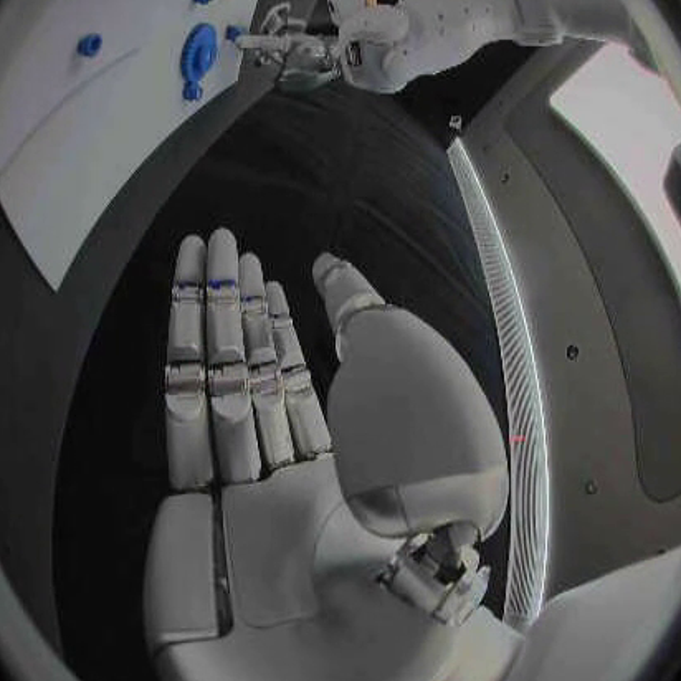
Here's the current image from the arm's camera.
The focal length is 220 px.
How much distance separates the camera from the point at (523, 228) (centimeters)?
~130.0cm.
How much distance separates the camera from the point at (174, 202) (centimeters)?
~54.0cm.
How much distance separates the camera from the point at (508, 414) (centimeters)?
~116.1cm.
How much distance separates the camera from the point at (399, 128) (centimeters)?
~161.0cm.
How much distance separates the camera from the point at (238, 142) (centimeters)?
~72.5cm.
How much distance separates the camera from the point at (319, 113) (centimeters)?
~106.9cm.
